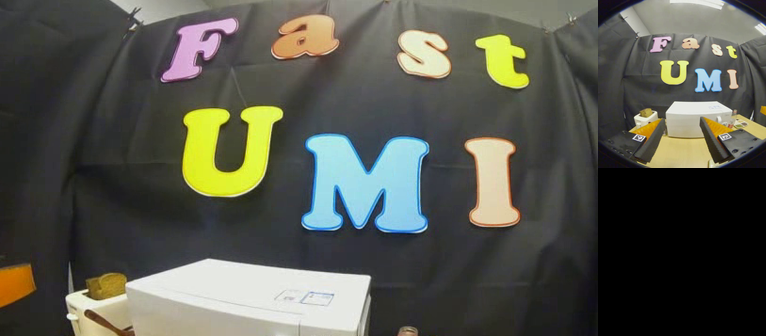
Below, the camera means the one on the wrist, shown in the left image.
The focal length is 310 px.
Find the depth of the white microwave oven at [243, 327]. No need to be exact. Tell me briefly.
The depth is 35 centimetres.
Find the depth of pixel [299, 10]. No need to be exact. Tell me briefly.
The depth is 102 centimetres.
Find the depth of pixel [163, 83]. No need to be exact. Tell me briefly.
The depth is 102 centimetres.
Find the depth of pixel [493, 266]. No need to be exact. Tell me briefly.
The depth is 65 centimetres.
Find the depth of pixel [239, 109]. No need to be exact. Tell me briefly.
The depth is 94 centimetres.
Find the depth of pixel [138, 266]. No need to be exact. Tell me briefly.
The depth is 89 centimetres.
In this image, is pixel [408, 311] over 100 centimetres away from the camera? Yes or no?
No
